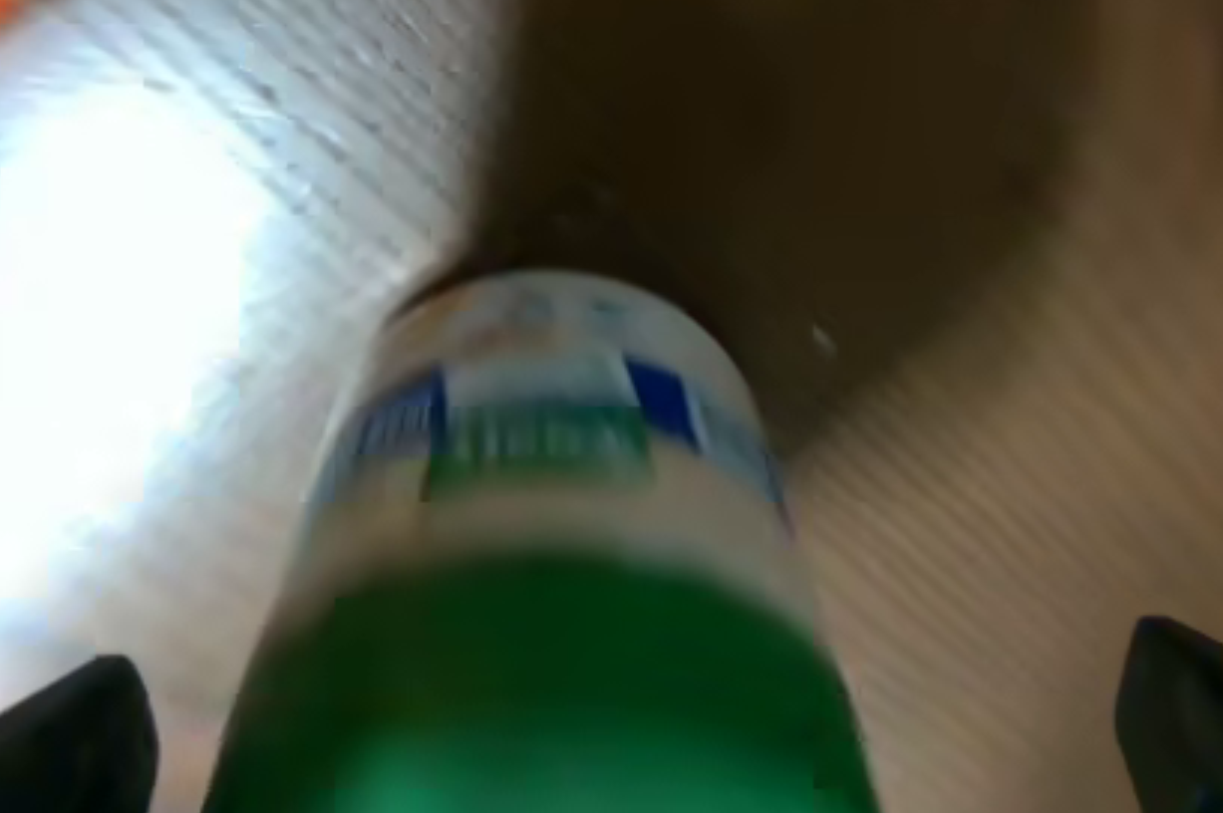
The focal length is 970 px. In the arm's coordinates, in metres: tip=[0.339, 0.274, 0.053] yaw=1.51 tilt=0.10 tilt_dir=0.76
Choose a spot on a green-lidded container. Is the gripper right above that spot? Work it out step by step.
Green-lidded container: pixel (545, 718)
Going straight down, the gripper lands at: (584, 393)
Error right in the picture ≈ -0.006 m
Error up in the picture ≈ 0.020 m (measured in the arm's xy plane; from this camera angle, the point appears below the landing spot)
Picture right, in the arm's axes = (cos(yaw), sin(yaw)) = (cos(1.51), sin(1.51)) = (0.061, 0.998)
Picture up, in the arm's axes = (-sin(yaw), cos(yaw)) = (-0.998, 0.061)
Move = error right × picture right + error up × picture up = -0.006 × (0.061, 0.998) + 0.020 × (-0.998, 0.061) = (-0.020, -0.005) m
Target = tip + move = (0.339, 0.274) + (-0.020, -0.005) = (0.319, 0.269) m
Length of the move = √((-0.020)² + (-0.005)²) = 0.021 m
Lined up (within 0.02 m)? 0.021 ≥ 0.02, so no
